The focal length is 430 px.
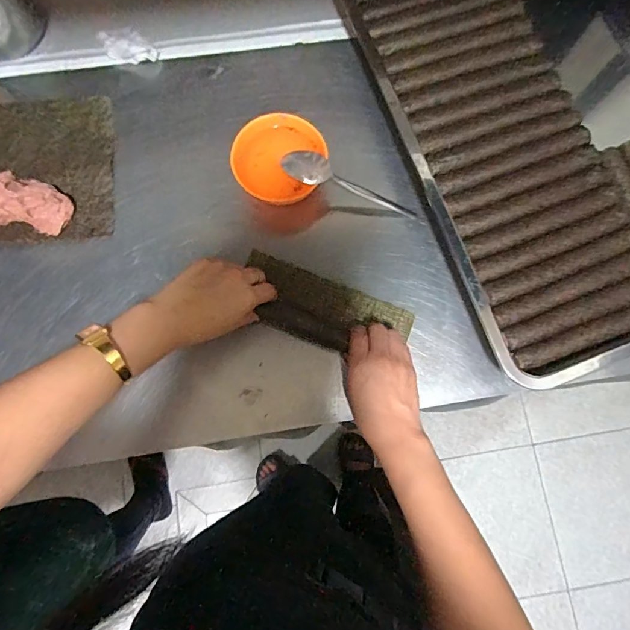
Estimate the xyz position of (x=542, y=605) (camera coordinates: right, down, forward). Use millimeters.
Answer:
(632, 809, 1156)

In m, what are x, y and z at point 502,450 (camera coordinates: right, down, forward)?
(0.553, 0.401, 1.241)

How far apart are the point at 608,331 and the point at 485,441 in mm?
889

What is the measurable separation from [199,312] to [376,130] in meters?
0.332

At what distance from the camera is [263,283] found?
0.431 m

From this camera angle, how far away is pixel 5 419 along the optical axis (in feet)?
0.936

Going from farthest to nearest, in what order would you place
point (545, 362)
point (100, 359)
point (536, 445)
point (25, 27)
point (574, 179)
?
1. point (536, 445)
2. point (25, 27)
3. point (574, 179)
4. point (545, 362)
5. point (100, 359)

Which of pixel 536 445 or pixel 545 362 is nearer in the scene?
pixel 545 362

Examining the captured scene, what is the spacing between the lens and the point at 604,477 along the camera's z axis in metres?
1.221

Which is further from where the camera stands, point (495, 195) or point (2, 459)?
point (495, 195)

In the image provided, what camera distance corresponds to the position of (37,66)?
56.3 cm

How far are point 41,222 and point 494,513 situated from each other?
1294 millimetres

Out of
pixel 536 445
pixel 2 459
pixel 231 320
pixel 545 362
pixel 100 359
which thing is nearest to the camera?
pixel 2 459

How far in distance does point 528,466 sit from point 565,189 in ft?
3.259

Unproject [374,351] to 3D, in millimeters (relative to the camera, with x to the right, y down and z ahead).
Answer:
(57, 36, 414)

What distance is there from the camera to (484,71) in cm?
53.7

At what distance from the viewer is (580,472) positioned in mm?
1215

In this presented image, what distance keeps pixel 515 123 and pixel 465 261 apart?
20.6cm

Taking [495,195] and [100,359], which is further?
[495,195]

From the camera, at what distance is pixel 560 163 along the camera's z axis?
503mm

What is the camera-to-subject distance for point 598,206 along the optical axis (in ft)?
1.629

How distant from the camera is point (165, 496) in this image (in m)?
1.186

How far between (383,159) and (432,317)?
0.681 ft
